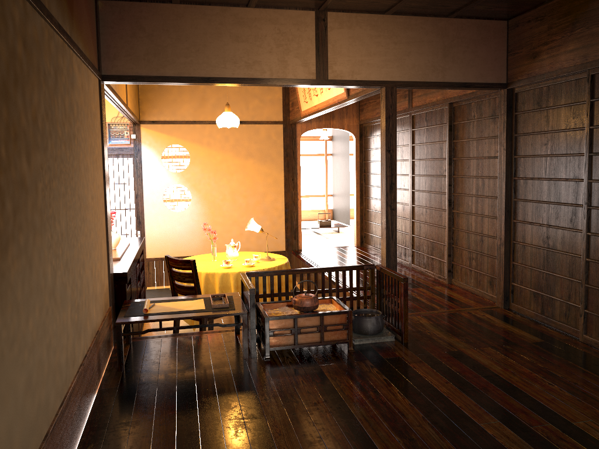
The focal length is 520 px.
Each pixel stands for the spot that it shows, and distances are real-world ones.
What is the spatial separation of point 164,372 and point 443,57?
337 cm

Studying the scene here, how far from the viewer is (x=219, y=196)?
7988mm

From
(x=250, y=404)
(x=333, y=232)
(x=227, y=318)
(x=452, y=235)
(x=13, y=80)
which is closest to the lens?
(x=13, y=80)

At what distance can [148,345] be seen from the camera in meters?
3.97

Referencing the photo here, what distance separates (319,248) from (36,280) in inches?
259

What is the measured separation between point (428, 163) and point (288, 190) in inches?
105

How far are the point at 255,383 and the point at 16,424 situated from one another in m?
1.71

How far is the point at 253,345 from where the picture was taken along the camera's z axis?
366cm

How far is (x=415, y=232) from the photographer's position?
260 inches

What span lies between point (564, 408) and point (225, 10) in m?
3.53

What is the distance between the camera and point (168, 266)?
195 inches

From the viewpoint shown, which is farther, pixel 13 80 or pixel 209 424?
pixel 209 424

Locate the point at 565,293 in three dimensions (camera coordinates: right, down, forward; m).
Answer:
(2.11, 0.67, 4.11)

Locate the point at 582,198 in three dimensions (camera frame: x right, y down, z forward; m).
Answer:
(2.13, -0.08, 3.89)

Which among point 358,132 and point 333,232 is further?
point 333,232

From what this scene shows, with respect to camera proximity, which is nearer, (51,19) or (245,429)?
(51,19)

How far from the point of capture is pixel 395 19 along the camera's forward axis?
171 inches

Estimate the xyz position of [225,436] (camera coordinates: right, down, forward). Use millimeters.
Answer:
(-372, 1140, 2604)

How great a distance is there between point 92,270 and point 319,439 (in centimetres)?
171

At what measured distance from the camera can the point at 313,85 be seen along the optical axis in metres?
4.22

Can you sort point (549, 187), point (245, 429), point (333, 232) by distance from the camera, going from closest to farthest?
point (245, 429) → point (549, 187) → point (333, 232)

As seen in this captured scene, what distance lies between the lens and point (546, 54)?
4.12 m

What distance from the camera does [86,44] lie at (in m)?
3.33
